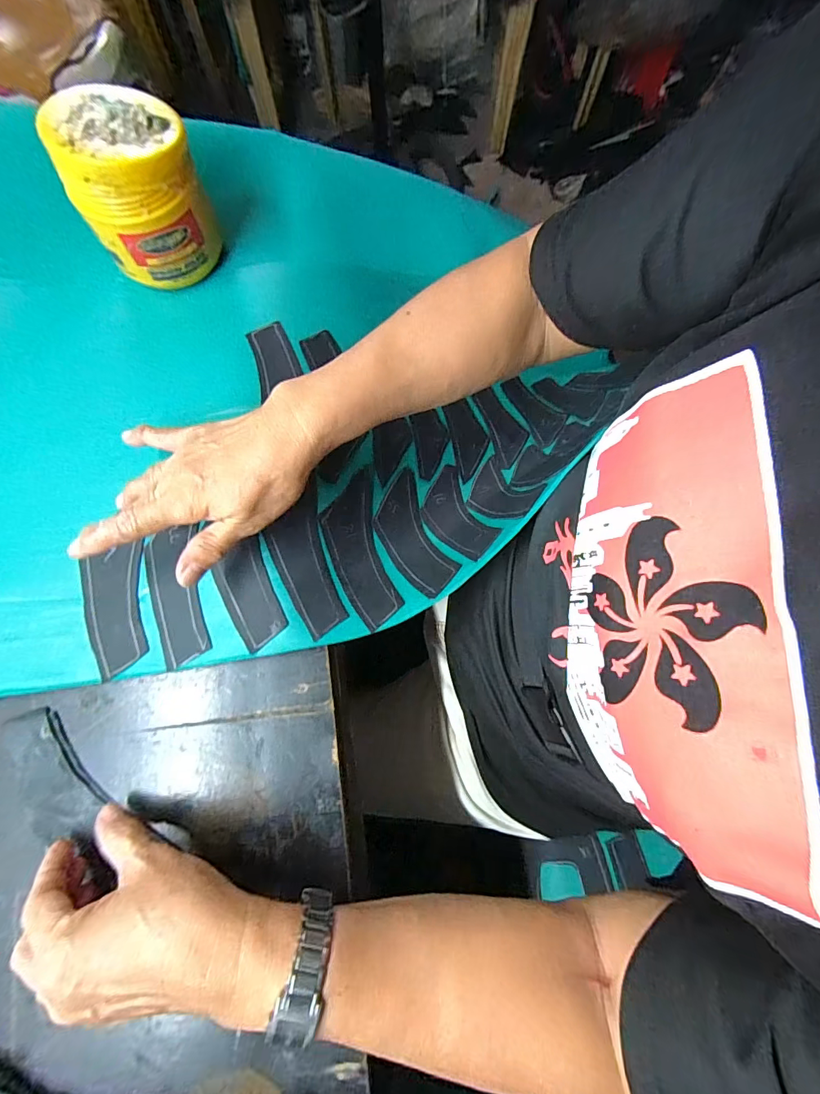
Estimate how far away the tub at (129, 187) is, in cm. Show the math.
Edge pixels: (89, 85), (186, 288)
Physical span ≈ 17.7 cm
Apparent span = sqrt((186 - 89)^2 + (288 - 85)^2) = 225 px
Focal length ≈ 440 px
Depth = focal length * physical span / apparent span = 440 * 17.7 / 225 = 34.6 cm
